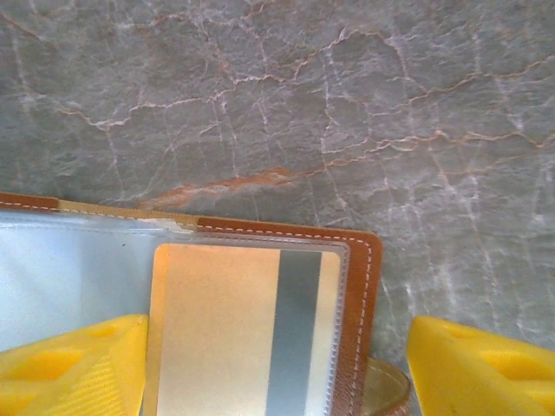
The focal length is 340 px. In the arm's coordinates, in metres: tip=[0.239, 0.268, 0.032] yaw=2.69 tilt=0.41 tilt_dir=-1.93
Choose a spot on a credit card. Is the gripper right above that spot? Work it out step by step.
Credit card: pixel (235, 329)
Going straight down, the gripper lands at: (283, 324)
Gap right in the image: about -0.014 m
Gap up in the image: about -0.001 m
Image right, in the arm's axes = (cos(yaw), sin(yaw)) = (cos(2.69), sin(2.69)) = (-0.900, 0.436)
Image up, in the arm's axes = (-sin(yaw), cos(yaw)) = (-0.436, -0.900)
Move = gap right * image right + gap up * image up = -0.014 * (-0.900, 0.436) + (-0.001) * (-0.436, -0.900) = (0.013, -0.005) m
New position = tip + move = (0.239, 0.268) + (0.013, -0.005) = (0.252, 0.263) m
Length of the move = sqrt(0.013^2 + (-0.005)^2) = 0.014 m
Lined up (within 0.02 m)? 0.014 < 0.02, so yes
